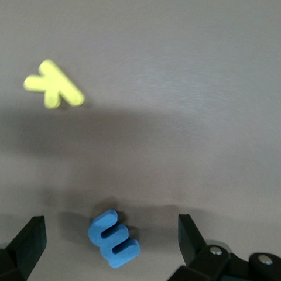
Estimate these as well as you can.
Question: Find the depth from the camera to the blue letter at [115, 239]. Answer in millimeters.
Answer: 152 millimeters

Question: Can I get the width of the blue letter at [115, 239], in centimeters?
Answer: 2.5 centimeters

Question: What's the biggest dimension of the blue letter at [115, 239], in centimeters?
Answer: 3.7 centimeters

